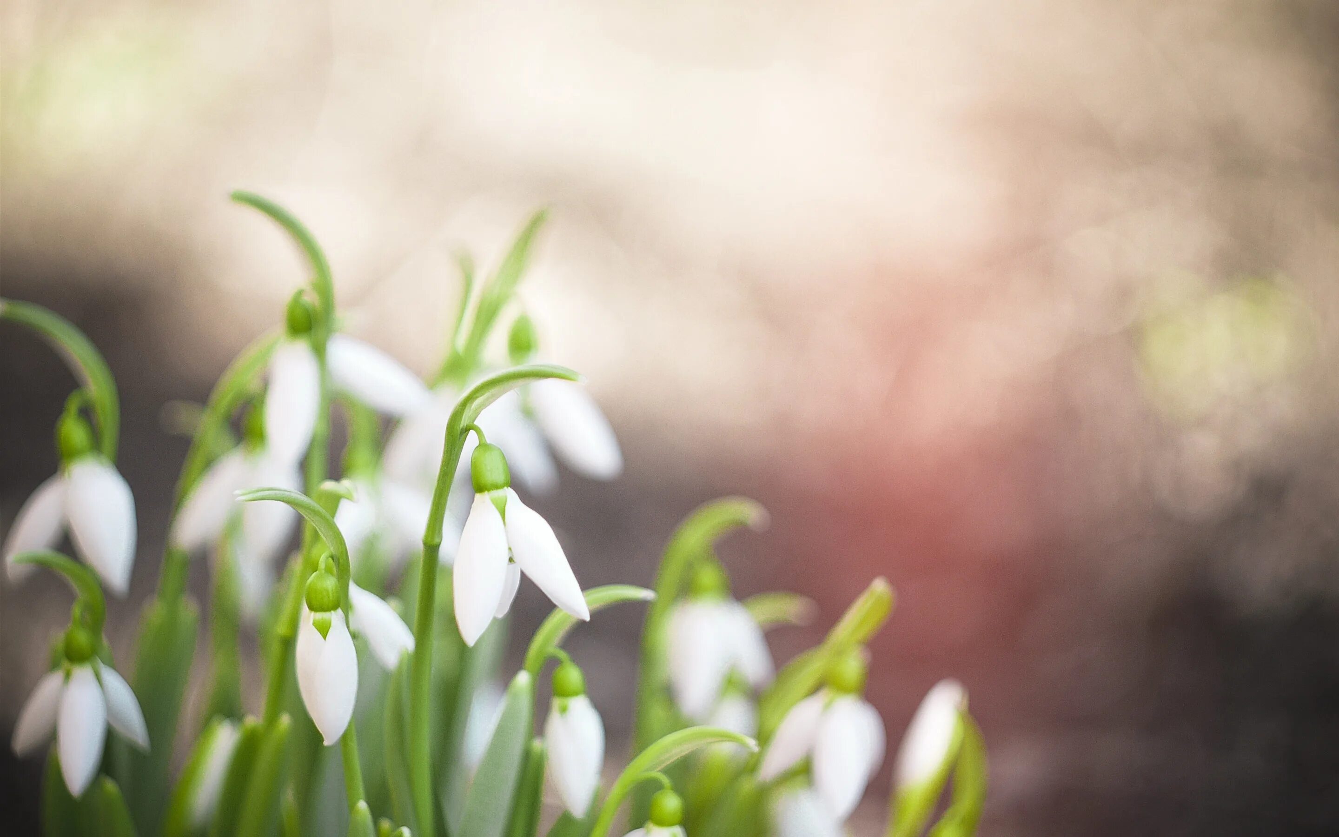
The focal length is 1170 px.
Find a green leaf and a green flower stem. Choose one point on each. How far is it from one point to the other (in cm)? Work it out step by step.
Green leaf: pixel (822, 655), depth ≈ 19.3 cm
Green flower stem: pixel (351, 766), depth ≈ 16.4 cm
Offset across the image ≈ 7.1 cm
Depth offset = 19.3 - 16.4 = 2.9 cm
Straight-line distance = √(offset across the image² + depth offset²) = √(7.1² + 2.9²) = 7.7 cm
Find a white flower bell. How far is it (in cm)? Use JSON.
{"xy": [500, 548], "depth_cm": 15.0}
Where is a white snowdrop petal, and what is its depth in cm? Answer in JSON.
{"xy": [480, 569], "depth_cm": 14.9}
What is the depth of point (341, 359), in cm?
18.5
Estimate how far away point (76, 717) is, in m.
0.18
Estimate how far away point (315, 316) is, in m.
0.18
